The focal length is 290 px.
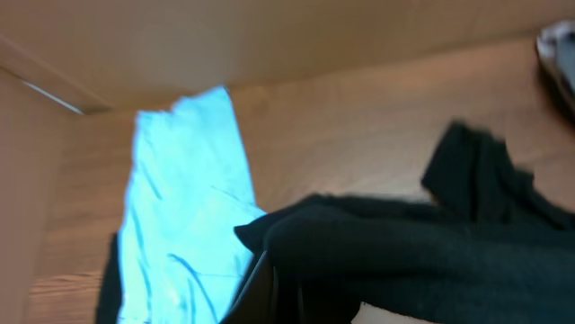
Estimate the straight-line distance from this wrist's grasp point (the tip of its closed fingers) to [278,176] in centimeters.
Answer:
47.9

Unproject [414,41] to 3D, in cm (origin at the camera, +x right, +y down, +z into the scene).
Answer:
(25.3, -24.4, 58.4)

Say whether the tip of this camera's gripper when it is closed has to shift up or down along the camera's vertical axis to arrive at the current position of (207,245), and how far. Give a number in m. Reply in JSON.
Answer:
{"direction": "down", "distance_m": 0.115}

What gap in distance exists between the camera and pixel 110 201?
0.616 meters

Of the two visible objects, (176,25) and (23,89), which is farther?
(23,89)

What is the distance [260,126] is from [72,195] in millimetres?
446

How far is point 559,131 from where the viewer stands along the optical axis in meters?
0.514

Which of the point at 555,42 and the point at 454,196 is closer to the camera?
the point at 454,196

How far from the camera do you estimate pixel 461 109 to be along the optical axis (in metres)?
0.561

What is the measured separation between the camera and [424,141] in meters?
0.550

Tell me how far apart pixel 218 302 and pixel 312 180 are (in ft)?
0.881

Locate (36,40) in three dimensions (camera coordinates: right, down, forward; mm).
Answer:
(-428, -208, 490)

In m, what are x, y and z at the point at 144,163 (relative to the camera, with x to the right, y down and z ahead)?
(-0.306, 0.001, 0.614)

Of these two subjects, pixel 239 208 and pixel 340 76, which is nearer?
pixel 239 208

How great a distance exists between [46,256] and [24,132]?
261 millimetres

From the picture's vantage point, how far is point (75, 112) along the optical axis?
718 millimetres

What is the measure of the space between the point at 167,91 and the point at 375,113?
463 mm

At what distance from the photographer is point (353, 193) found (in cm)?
53.7

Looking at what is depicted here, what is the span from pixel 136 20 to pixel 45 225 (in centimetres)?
48.1

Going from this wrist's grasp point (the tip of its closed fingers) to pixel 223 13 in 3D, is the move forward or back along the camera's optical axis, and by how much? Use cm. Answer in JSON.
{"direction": "forward", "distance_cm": 37.9}

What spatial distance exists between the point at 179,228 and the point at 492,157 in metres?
0.578

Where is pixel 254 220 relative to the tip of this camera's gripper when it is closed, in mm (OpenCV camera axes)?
(-62, 71, 441)

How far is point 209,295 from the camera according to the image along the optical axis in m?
0.493

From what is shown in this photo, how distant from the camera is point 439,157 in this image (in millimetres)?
529

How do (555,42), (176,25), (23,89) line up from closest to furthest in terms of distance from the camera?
(176,25) → (555,42) → (23,89)

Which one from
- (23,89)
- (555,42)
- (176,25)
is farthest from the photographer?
(23,89)

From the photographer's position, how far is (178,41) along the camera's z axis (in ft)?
1.721
